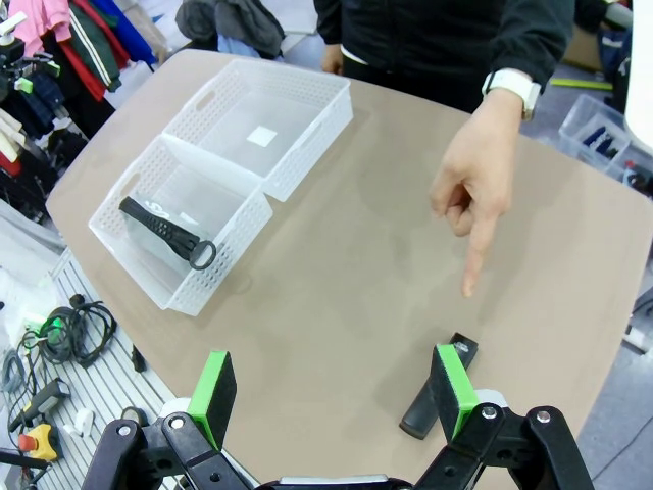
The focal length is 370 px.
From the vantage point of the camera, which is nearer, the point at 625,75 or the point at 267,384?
the point at 267,384

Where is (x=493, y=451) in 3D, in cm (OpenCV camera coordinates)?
(4.6, 5.6, 8.6)

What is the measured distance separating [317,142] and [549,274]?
0.37 m

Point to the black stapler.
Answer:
(423, 407)

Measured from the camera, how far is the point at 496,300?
405mm

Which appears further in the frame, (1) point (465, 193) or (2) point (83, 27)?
(2) point (83, 27)

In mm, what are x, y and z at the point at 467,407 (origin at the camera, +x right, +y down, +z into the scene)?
(41, 46, 97)

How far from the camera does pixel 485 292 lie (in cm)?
41.4

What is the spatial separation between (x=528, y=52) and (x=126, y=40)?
1.97 metres

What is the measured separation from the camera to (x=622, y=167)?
129.9 centimetres

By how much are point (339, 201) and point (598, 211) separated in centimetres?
37.1

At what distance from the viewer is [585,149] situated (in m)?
1.33

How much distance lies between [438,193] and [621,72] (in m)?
1.69

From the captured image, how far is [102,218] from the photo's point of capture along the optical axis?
58.5 centimetres

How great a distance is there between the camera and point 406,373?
1.314 feet

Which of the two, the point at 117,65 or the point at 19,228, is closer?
the point at 117,65

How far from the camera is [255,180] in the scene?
19.58 inches

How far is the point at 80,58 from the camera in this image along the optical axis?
133.6 centimetres
